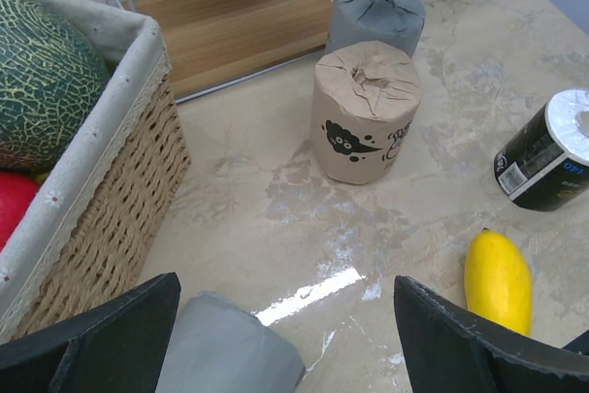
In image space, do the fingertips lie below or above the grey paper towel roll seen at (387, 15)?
Below.
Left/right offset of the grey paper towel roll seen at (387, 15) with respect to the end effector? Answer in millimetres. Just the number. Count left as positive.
-98
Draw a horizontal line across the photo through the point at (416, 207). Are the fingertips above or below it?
Below.
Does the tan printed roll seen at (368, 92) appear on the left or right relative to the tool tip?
right
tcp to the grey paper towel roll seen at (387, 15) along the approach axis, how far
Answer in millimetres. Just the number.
353
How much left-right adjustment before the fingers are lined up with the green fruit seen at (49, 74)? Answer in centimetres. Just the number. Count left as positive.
15.2
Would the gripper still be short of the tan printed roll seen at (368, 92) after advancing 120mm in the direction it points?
Yes.
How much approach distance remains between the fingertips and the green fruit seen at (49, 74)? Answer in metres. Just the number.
0.146
